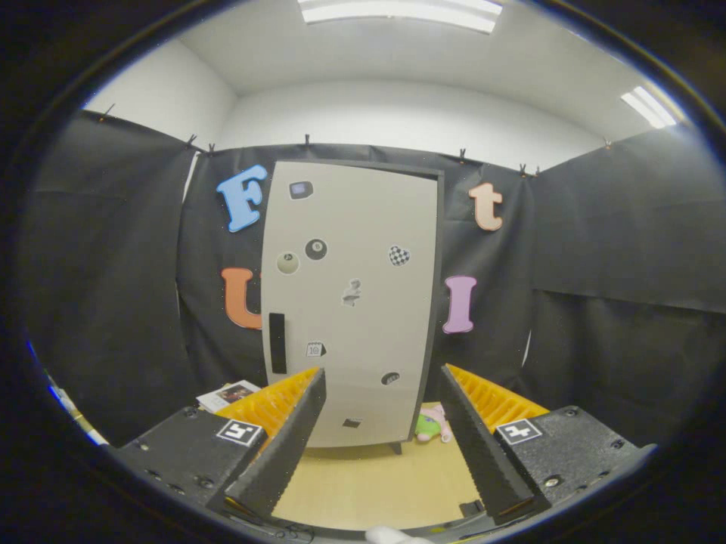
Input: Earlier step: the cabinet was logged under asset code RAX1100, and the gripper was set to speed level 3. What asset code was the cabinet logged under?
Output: The cabinet was logged under asset code RAX1100.
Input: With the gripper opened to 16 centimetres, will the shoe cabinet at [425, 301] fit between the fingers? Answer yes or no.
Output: No
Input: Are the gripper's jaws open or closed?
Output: Open
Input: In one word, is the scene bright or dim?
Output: Bright
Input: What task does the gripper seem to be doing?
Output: It seems to be approaching a pale cabinet, probably to open its door.
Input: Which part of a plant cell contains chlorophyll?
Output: The chloroplasts
